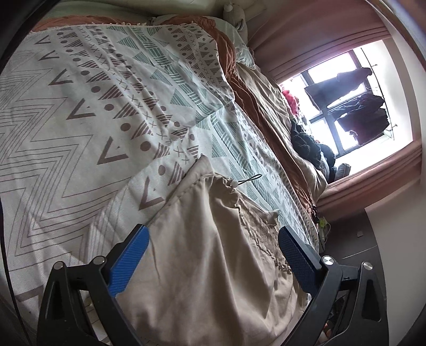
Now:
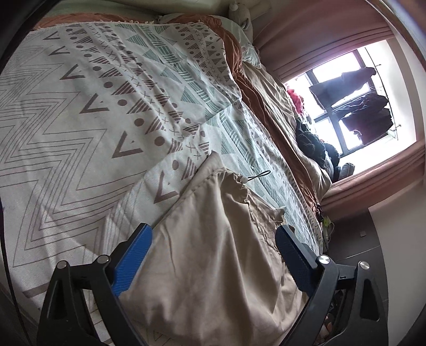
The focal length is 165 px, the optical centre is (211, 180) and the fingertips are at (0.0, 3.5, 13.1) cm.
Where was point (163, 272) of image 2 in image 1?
[147, 280]
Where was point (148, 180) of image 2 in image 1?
[132, 186]
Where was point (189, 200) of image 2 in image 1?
[175, 206]
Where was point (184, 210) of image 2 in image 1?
[169, 217]
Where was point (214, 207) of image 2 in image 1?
[201, 214]
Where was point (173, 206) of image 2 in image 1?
[158, 213]
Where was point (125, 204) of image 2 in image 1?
[109, 211]
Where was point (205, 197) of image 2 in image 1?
[191, 203]
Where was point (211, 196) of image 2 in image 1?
[197, 202]
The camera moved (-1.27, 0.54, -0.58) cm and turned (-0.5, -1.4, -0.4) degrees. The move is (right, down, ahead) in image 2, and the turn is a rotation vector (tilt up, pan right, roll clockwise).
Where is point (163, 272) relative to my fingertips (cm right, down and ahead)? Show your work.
Same point in image 1: (147, 280)
Lens distortion: too large to triangulate
Estimated depth ≈ 14.2 cm
Right of the camera ≈ -4.9 cm
Down from the camera ≈ 9.3 cm
Offset = (right, down, depth) - fingertips = (-4.9, 9.3, 14.2) - (0.0, 3.5, 13.1) = (-4.9, 5.8, 1.1) cm
Between the fingers? no
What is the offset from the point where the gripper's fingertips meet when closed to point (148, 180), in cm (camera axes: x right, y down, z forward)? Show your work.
Same point in image 1: (132, 186)
Lens distortion: too large to triangulate
Estimated depth ≈ 17.9 cm
Right of the camera ≈ -7.3 cm
Down from the camera ≈ -0.1 cm
Offset = (right, down, depth) - fingertips = (-7.3, -0.1, 17.9) - (0.0, 3.5, 13.1) = (-7.3, -3.6, 4.8) cm
Between the fingers? no
